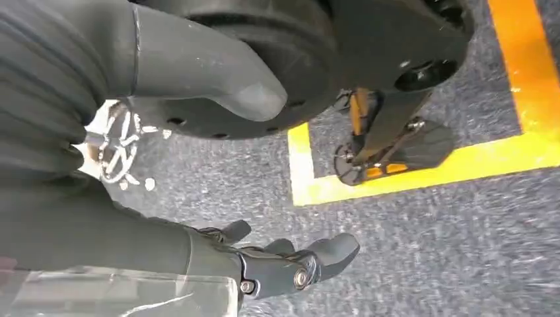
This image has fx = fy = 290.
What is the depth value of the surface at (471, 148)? 21.7 in
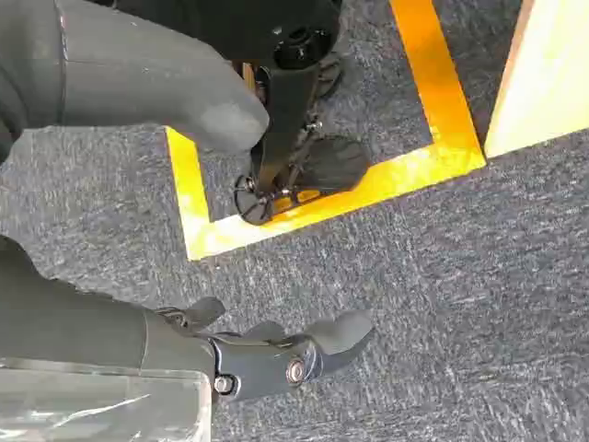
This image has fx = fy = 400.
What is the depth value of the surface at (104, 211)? 35.1 in
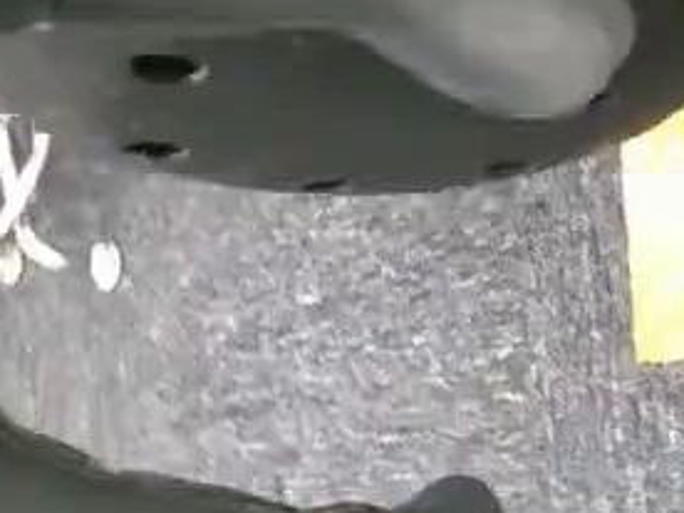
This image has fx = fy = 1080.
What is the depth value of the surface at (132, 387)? 49.3 in
